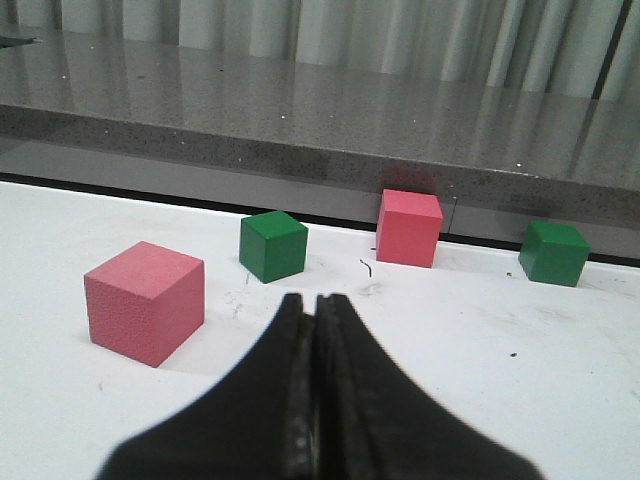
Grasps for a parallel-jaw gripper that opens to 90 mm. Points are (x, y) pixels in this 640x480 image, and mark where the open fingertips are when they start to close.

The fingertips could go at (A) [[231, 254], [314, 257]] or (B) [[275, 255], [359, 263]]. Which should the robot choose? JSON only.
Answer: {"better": "A", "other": "finger_hits_object"}

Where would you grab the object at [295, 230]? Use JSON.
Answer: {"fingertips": [[230, 253], [312, 249]]}

